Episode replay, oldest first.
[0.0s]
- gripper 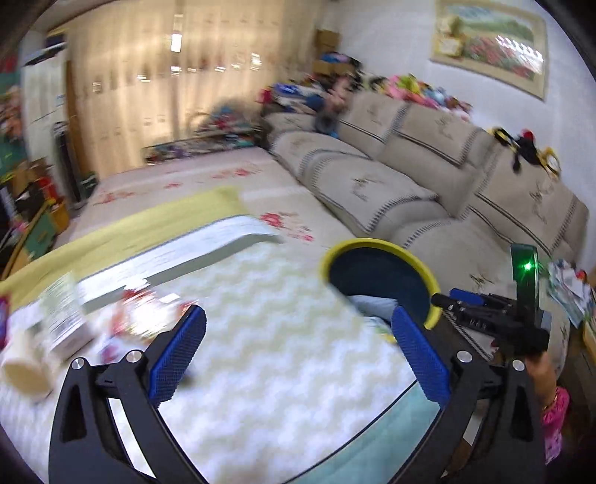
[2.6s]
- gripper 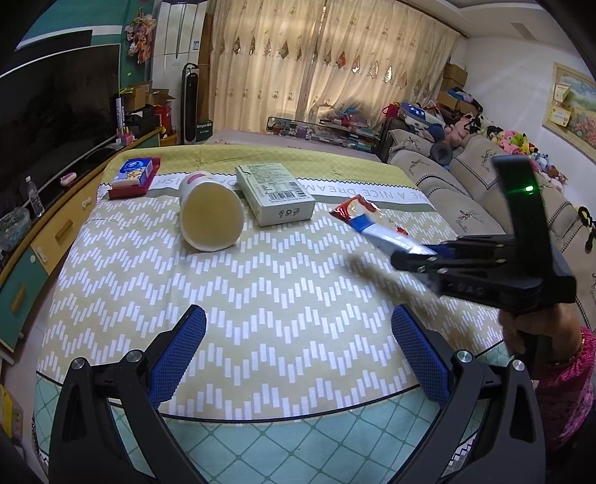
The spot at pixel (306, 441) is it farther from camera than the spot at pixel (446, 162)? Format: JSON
{"estimate": false}
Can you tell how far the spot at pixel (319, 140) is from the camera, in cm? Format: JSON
{"estimate_cm": 230.3}
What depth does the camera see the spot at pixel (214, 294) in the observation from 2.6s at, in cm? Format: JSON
{"estimate_cm": 19.7}
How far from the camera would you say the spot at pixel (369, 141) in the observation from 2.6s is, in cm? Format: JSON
{"estimate_cm": 235.1}
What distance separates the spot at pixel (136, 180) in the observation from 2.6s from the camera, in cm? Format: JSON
{"estimate_cm": 26.9}
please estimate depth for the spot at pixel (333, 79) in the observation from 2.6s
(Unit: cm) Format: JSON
{"estimate_cm": 217.9}
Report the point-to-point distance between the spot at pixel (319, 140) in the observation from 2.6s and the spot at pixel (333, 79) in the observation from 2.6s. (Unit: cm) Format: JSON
{"estimate_cm": 86.5}
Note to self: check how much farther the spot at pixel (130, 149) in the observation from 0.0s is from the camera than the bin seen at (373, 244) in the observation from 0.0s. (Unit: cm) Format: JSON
{"estimate_cm": 149.9}
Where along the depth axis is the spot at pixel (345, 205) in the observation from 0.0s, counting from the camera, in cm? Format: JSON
{"estimate_cm": 121.3}
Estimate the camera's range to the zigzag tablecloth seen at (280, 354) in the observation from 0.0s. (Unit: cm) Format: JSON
{"estimate_cm": 22.0}
